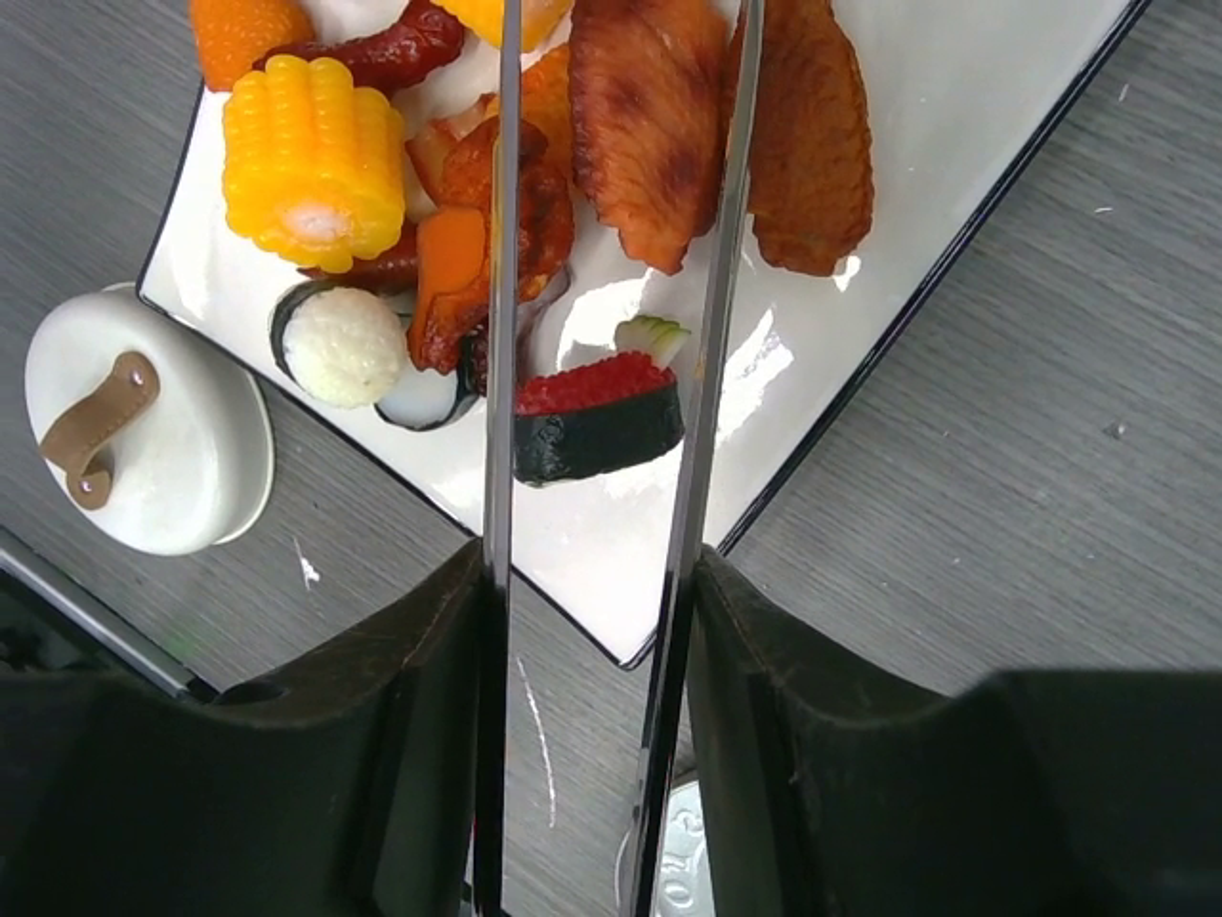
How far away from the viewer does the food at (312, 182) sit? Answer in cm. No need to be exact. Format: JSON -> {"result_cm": 18}
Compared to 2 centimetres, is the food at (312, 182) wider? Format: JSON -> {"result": true}
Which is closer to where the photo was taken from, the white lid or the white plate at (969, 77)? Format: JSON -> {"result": "white plate"}
